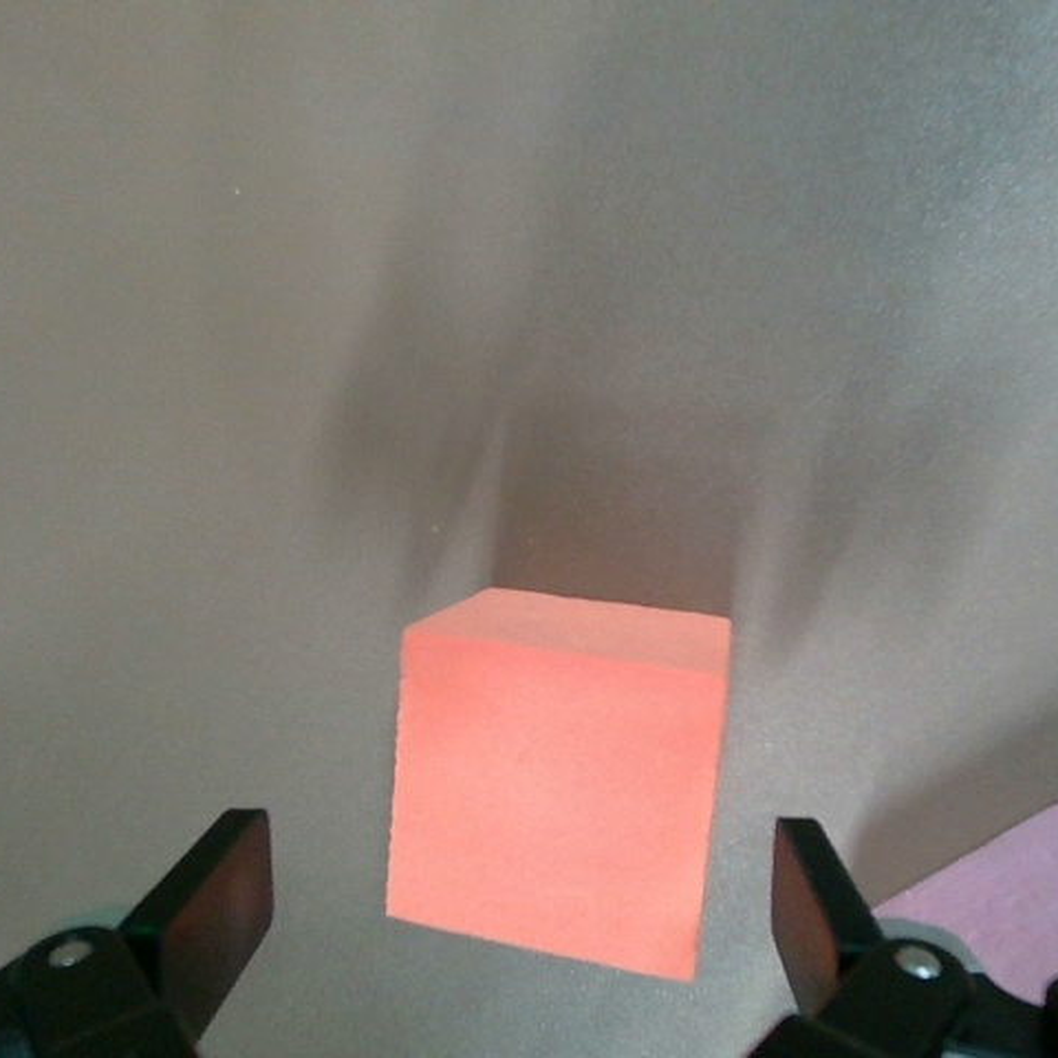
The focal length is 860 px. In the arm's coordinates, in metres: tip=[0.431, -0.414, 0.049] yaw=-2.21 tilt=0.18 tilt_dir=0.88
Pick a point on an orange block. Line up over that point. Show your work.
Orange block: pixel (558, 748)
Spot straight below the gripper: (524, 861)
Gap right in the image ≈ 0.007 m
Gap up in the image ≈ 0.024 m
Image right, in the arm's axes = (cos(yaw), sin(yaw)) = (cos(-2.21), sin(-2.21)) = (-0.597, -0.803)
Image up, in the arm's axes = (-sin(yaw), cos(yaw)) = (0.803, -0.597)
Move = gap right · image right + gap up · image up = 0.007 · (-0.597, -0.803) + 0.024 · (0.803, -0.597) = (0.015, -0.020) m
Target = tip + move = (0.431, -0.414) + (0.015, -0.020) = (0.446, -0.434) m
Length of the move = √(0.015² + (-0.020)²) = 0.025 m
Lined up already (within 0.02 m)? 0.025 ≥ 0.02, so no
